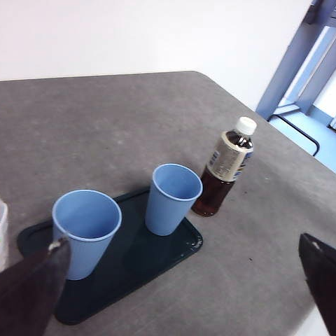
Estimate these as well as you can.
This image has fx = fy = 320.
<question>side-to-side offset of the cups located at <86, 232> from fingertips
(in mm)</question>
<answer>144 millimeters left</answer>
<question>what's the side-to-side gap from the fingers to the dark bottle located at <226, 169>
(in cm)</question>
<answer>7.0 centimeters right</answer>
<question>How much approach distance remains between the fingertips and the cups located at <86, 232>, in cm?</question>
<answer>29.2 centimeters</answer>
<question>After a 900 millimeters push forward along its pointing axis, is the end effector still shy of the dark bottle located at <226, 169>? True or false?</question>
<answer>false</answer>
